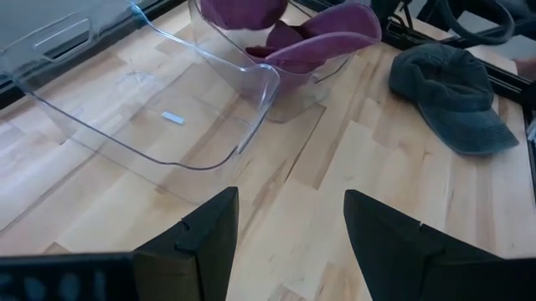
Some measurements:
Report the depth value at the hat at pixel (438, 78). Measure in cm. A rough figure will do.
51

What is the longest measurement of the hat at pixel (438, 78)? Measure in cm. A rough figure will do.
24

